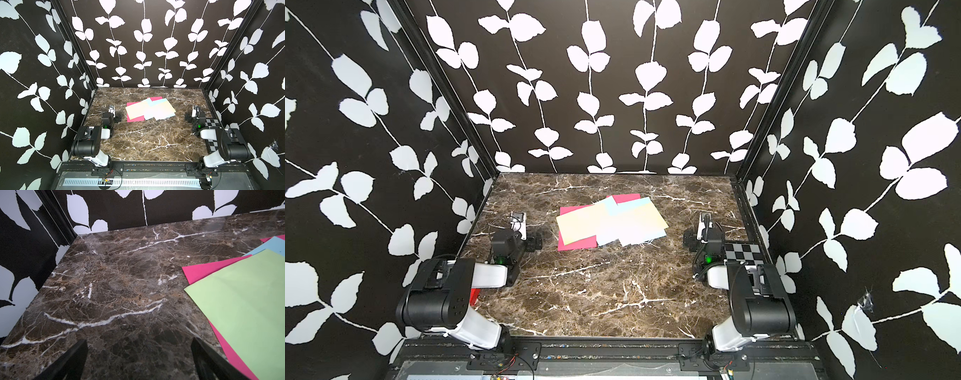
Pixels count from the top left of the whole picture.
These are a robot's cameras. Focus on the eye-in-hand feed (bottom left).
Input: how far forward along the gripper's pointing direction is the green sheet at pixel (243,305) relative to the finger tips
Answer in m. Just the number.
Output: 0.069
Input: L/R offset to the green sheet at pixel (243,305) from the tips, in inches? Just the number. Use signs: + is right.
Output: 6.5
